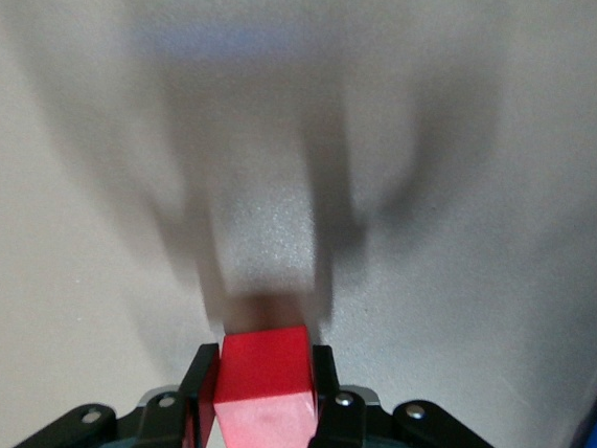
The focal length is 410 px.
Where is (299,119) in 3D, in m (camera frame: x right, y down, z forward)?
(0.000, -0.033, 0.127)

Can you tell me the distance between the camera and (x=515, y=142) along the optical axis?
131mm

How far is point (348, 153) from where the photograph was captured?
5.23 inches

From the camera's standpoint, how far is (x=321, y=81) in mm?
121

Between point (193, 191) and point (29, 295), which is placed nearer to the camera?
point (193, 191)

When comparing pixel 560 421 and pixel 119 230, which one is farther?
pixel 560 421

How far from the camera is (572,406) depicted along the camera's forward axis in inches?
7.80

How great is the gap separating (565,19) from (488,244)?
0.247 feet

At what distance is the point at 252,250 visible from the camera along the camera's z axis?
152 millimetres

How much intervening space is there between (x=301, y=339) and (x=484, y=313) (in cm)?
7.7

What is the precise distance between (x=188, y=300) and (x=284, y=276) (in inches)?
1.62

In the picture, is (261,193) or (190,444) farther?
(261,193)

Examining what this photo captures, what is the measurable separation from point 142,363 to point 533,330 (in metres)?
0.17

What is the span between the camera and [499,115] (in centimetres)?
12.7

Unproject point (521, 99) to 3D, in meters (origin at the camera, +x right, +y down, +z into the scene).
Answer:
(0.069, -0.038, 0.124)

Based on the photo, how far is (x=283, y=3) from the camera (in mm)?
111

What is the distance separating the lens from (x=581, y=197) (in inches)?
5.55

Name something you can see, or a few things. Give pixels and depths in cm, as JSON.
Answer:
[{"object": "red cube", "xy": [265, 404], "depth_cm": 13.5}]
